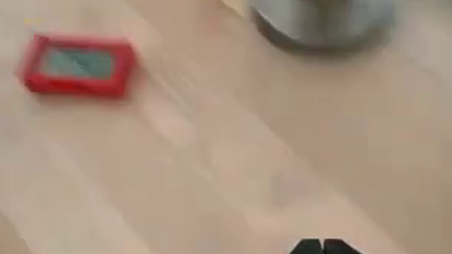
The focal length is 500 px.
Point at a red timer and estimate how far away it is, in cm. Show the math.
Location: (74, 65)
Endpoints: (24, 63), (132, 70)
Span in the image = sqrt((132 - 24)^2 + (70 - 63)^2) = 108 px
Physical span ≈ 6.6 cm
Depth = focal length * physical span / span in the image = 500 * 6.6 / 108 = 30.6 cm
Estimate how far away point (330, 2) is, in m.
0.30
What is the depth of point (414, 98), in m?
0.29
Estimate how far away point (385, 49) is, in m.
0.31
